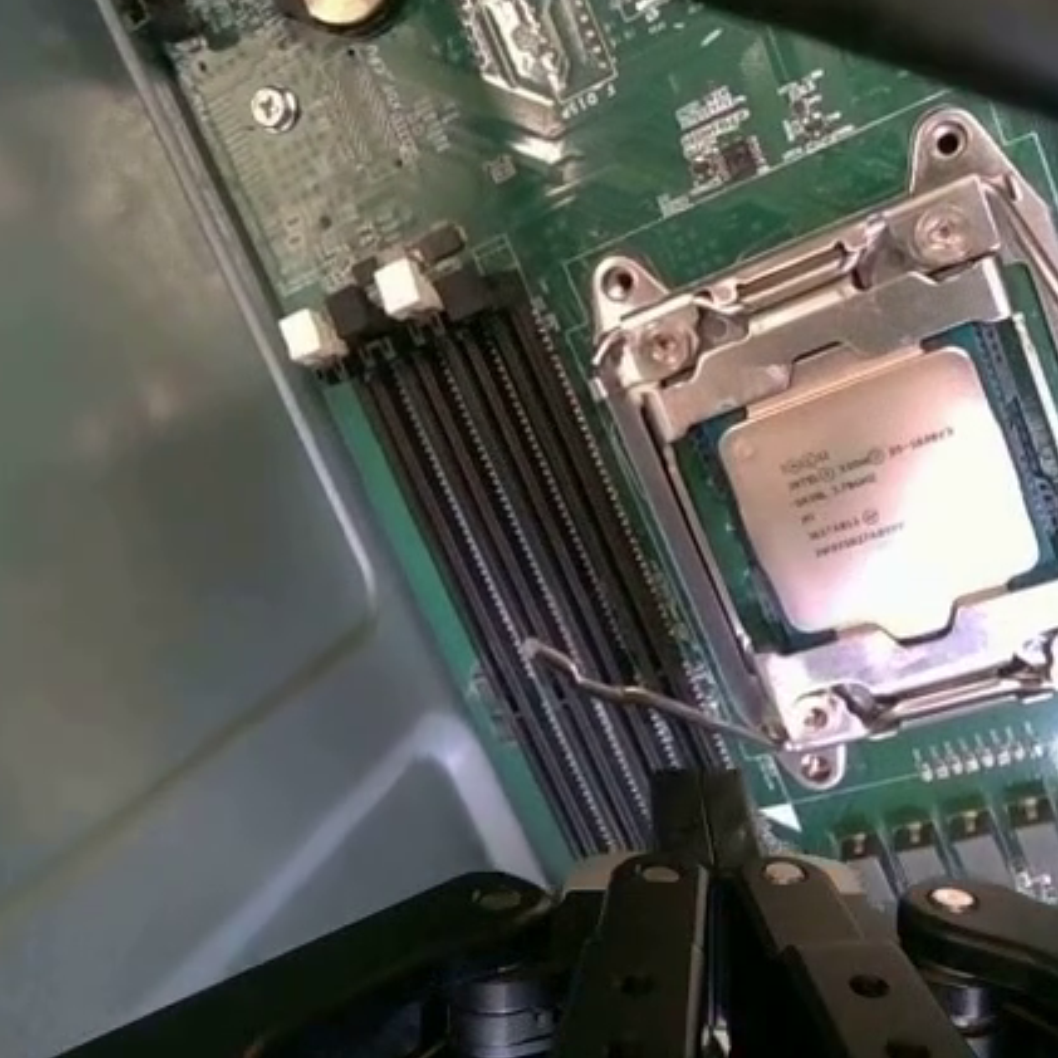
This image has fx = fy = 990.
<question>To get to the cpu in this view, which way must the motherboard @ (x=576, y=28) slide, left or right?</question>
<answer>Right.</answer>
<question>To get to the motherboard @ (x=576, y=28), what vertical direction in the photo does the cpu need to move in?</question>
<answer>Up.</answer>
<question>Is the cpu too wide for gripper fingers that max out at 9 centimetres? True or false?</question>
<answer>False.</answer>
